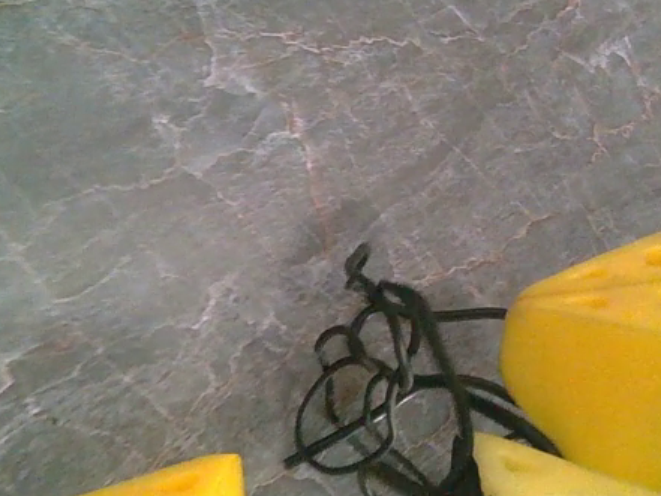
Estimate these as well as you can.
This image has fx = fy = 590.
Determine whether the point at (541,96) or the point at (131,75) is closer to the camera.
Answer:
point at (131,75)
Depth of the point at (583,417) from the viewer in inches?
Answer:
3.4
Estimate depth: the point at (382,6). Answer in inches.
Answer:
6.8
Relative to the camera, is the point at (433,33) nearer than the point at (329,310)? True or false?
Answer:
False
Depth estimate for the point at (550,69), please. Answer in inches.
Answer:
7.7
